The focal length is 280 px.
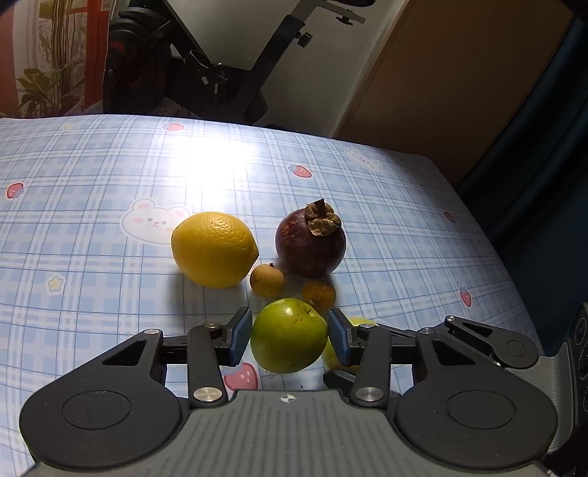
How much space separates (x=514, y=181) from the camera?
1.426ft

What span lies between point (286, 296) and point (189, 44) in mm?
912

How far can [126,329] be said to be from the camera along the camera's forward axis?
0.164m

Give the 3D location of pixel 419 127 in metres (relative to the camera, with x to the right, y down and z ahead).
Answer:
(0.274, -0.257, 0.492)

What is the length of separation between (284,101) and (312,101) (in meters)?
0.124

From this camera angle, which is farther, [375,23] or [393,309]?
[375,23]

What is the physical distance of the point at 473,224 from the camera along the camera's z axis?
1.413 ft

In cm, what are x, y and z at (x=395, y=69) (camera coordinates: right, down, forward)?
(20.4, -34.4, 41.2)

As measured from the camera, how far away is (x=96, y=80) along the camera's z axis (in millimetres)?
660

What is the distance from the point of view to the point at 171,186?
0.828ft

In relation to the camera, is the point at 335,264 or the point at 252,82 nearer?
the point at 335,264

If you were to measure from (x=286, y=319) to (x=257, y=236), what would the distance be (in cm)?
12.7

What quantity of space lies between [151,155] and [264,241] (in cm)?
16.5

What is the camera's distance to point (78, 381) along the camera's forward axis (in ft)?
0.177

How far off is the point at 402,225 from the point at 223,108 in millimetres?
776

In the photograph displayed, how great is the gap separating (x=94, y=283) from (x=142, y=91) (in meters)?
0.984

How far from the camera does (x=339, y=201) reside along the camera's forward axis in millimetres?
321

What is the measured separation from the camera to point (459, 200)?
1.532ft

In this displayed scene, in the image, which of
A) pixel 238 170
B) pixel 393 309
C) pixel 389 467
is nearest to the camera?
pixel 389 467

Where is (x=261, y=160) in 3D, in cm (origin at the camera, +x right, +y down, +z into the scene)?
(-3.3, -10.8, 32.1)

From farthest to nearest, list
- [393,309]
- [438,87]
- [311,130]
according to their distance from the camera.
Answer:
[311,130], [438,87], [393,309]

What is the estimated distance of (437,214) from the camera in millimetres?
392
